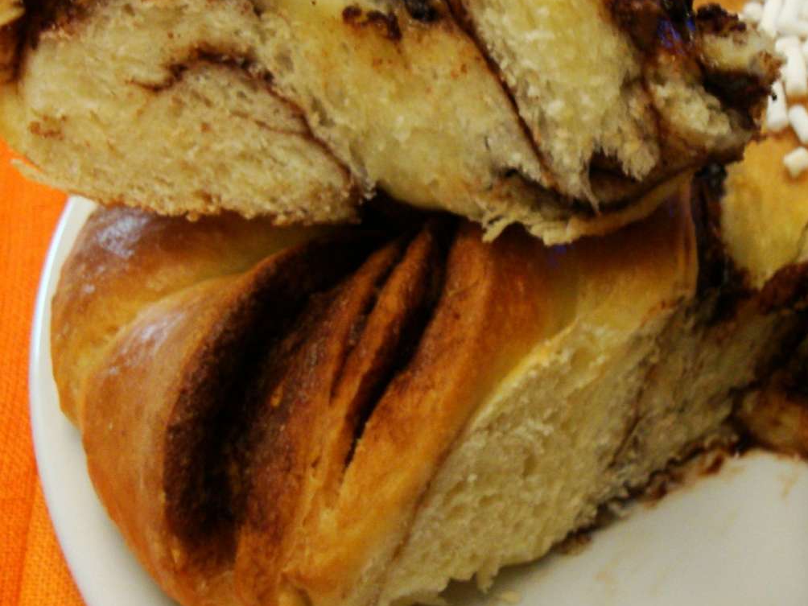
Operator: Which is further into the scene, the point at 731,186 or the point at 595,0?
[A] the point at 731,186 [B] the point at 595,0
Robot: A
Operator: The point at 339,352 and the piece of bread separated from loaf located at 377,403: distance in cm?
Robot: 1 centimetre
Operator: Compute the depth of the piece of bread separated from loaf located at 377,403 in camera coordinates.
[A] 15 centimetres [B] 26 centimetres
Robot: B
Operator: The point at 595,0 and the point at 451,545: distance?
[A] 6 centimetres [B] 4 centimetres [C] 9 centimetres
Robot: C
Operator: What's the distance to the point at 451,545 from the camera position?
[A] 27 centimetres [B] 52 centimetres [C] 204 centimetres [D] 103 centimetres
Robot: A
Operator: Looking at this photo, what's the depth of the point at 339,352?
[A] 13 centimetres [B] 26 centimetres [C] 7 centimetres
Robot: B
